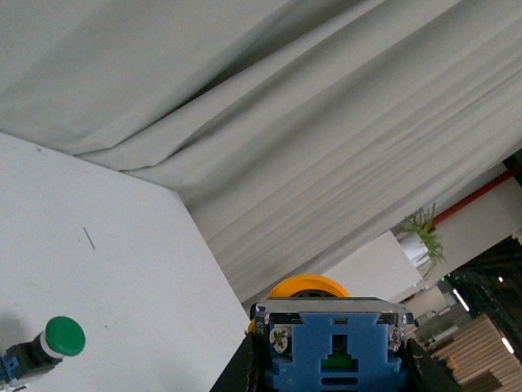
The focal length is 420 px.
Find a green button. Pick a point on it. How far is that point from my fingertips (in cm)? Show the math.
Where the fingertips would meet: pixel (323, 337), depth ≈ 10.2 cm
Green button: pixel (65, 337), depth ≈ 35.1 cm
Forward = object depth - fingertip depth = 35.1 - 10.2 = 24.9 cm
Right of the fingertips ≈ -19.7 cm
Down from the fingertips ≈ 5.3 cm
Straight-line distance = √(forward² + right² + down²) = √(24.9² + (-19.7)² + 5.3²) = 32.2 cm
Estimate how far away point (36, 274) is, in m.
0.463
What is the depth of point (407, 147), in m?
1.287
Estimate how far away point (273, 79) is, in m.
0.721
